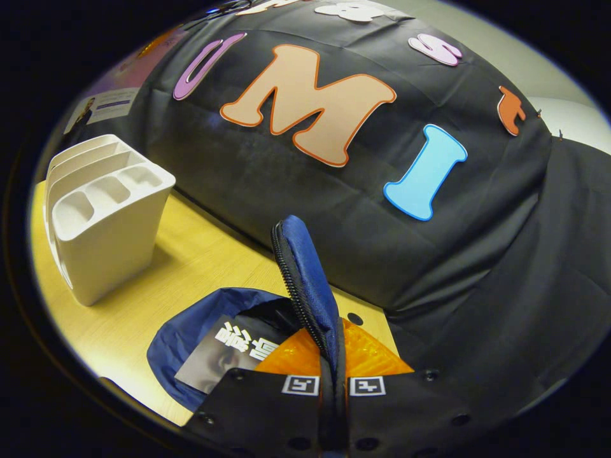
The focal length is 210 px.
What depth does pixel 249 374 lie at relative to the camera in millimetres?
61

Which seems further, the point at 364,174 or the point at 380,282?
the point at 380,282

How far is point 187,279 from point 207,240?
0.194 meters

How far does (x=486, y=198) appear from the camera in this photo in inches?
17.42

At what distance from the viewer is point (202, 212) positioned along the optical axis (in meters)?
0.629

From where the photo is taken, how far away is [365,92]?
37.8cm

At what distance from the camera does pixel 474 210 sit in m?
0.462

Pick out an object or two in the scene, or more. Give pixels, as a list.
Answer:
- white plastic bookshelf (104, 222)

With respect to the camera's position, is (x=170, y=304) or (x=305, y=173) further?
(x=305, y=173)

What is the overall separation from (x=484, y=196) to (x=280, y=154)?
24.70 inches

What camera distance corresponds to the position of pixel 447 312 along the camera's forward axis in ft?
1.864

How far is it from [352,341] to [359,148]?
1.584ft

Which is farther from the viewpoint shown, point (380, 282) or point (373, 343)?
point (380, 282)

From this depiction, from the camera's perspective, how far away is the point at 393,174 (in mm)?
474

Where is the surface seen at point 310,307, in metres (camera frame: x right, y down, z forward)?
(0.001, 0.045, 0.097)

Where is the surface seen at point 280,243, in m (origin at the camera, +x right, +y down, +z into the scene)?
(-0.014, 0.009, 0.112)

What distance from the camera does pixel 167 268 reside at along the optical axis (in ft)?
1.091

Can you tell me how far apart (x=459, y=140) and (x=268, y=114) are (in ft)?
1.779
